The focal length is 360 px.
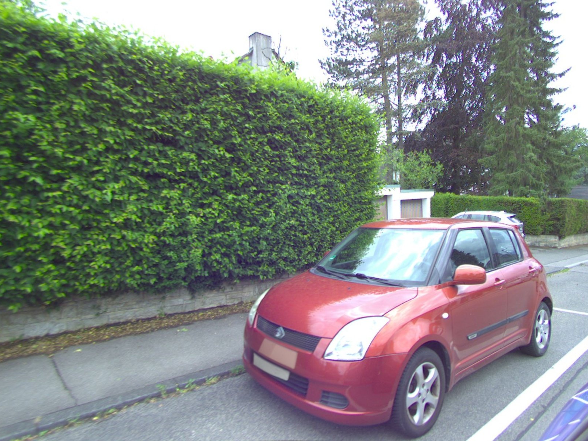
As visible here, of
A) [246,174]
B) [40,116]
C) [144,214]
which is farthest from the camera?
[246,174]

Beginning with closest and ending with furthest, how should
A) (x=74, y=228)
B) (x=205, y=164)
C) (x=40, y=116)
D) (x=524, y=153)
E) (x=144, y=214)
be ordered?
(x=40, y=116) → (x=74, y=228) → (x=144, y=214) → (x=205, y=164) → (x=524, y=153)

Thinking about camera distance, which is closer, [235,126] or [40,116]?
[40,116]

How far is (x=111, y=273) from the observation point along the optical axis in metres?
4.20

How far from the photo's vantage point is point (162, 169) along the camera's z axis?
14.7 ft

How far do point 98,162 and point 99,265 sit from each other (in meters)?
1.10

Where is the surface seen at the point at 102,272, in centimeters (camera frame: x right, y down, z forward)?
(-219, 57, 416)

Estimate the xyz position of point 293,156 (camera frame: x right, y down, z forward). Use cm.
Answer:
(-1, -96, 569)

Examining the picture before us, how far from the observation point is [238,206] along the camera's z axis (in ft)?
17.0

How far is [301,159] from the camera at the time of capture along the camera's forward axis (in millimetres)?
5930

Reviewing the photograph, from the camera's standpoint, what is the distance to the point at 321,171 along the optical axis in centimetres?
612

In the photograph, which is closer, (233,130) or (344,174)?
(233,130)

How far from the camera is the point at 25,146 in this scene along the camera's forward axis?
360 cm

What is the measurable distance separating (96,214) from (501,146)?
20.5 m

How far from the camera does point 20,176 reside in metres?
3.53

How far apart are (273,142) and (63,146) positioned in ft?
8.93

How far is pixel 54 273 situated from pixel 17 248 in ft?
1.43

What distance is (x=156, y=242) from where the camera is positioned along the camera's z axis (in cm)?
449

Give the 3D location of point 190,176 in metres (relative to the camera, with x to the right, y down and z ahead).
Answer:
(-1.35, -0.55, 4.73)

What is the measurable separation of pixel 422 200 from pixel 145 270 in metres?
17.1

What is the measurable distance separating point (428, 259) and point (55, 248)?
451 centimetres

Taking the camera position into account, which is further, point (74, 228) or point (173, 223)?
point (173, 223)

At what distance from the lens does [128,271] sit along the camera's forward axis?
4.24 metres
